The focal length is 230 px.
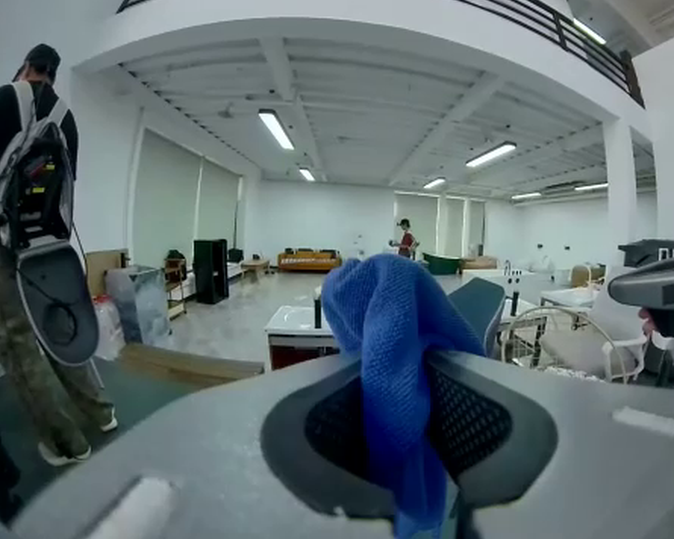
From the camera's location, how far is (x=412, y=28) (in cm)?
91.7

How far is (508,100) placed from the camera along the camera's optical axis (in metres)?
1.60

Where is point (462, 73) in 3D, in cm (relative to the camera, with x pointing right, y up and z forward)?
(106.4, 182.0, 143.0)

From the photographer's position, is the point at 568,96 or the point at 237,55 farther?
the point at 237,55

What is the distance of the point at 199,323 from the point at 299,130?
10.475 feet

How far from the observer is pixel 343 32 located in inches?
41.53

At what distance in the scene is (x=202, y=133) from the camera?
3449mm

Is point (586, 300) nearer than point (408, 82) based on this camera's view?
Yes

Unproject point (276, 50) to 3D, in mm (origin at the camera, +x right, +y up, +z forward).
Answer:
(-615, 1739, 1424)

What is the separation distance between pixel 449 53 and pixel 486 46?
0.28 metres

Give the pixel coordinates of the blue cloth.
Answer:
(391, 355)

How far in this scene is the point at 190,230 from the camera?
13.396 feet

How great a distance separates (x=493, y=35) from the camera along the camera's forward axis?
85.9 cm

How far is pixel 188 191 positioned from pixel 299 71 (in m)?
3.01

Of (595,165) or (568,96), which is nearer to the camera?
(568,96)

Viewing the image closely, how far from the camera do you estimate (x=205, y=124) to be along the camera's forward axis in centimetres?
324.6

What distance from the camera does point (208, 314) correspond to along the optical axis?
3.49m

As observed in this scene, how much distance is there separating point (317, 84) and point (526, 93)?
7.360ft
